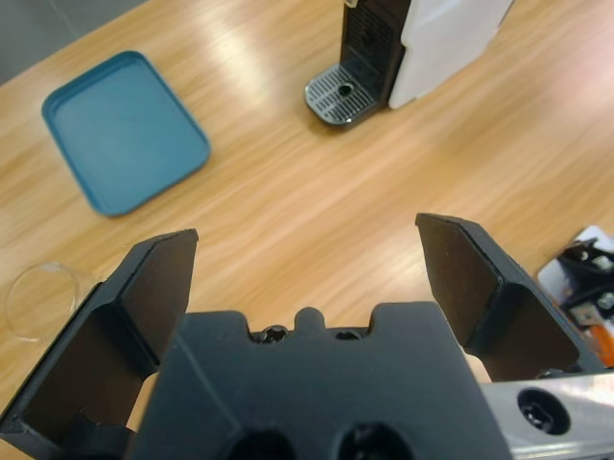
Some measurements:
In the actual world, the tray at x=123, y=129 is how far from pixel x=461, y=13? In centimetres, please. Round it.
44 centimetres
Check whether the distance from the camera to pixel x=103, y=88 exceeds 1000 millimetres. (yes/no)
no
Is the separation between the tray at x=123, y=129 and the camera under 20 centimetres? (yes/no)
no
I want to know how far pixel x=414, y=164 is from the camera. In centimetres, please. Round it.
38 centimetres
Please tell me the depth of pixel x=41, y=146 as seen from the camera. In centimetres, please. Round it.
39 centimetres
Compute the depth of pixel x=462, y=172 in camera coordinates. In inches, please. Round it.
15 inches
